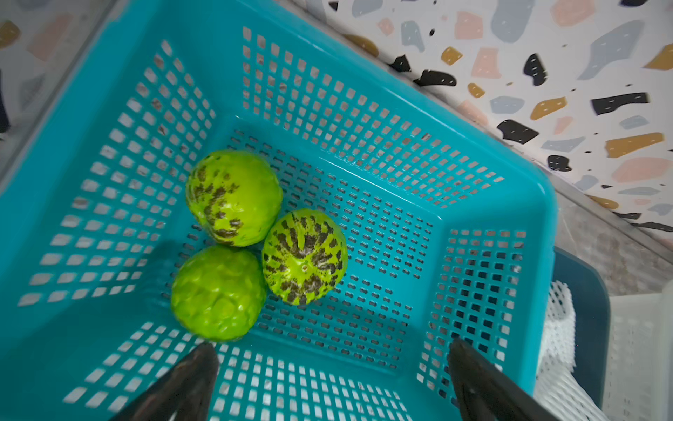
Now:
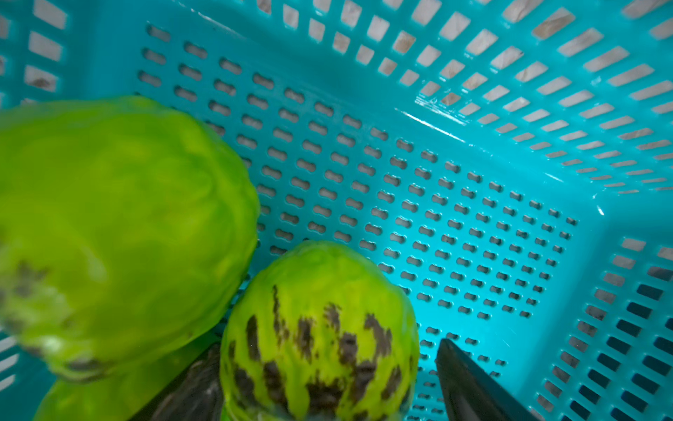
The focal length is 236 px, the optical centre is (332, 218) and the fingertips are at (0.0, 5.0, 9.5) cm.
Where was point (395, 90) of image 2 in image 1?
[335, 158]
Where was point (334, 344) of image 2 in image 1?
[313, 225]
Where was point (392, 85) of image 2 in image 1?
[334, 156]
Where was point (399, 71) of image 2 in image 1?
[337, 152]
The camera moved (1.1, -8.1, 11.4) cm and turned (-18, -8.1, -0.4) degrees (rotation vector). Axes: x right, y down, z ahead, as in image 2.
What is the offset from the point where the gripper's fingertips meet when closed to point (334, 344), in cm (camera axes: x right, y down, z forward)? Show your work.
In image 1: (313, 225)
Lens distortion: small
With the camera's turn undone = (313, 225) rotated by (18, 8.1, 0.4) degrees = (347, 149)
Shift in y = 149 − 344 = -195 px
Pixels from centre = 149 − 218 = -69 px
Depth = (focal length × move down − pixels from centre × move ahead) / shift = (236 × (-8.1) − (-69) × 11.4) / (-195) = (-1911.6 − (-786.6)) / (-195) = -1125 / (-195) = 5.8 cm
Right of the camera ≈ 0.0 cm
Down from the camera ≈ 2.9 cm
Offset = (right, down, depth) − fingertips = (0.0, 2.9, 5.8) − (0.0, 5.0, 9.5) = (0.0, -2.1, -3.7) cm
Would closing now pinch that exact spot? no
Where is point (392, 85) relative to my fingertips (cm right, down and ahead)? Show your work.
In image 1: (334, 156)
Lens distortion: small
With the camera's turn undone = (334, 156) rotated by (18, 8.1, 0.4) degrees = (372, 65)
Shift in x = 372 − 392 = -20 px
Pixels from centre = 372 − 332 = 40 px
Depth = (focal length × move right − pixels from centre × move ahead) / shift = (236 × 1.1 − 40 × 11.4) / (-20) = (259.6 − 456) / (-20) = -196.4 / (-20) = 9.8 cm
Right of the camera ≈ 2.5 cm
Down from the camera ≈ -5.2 cm
Offset = (right, down, depth) − fingertips = (2.5, -5.2, 9.8) − (0.0, 5.0, 9.5) = (2.5, -10.2, 0.3) cm
Would closing now pinch that exact spot? no
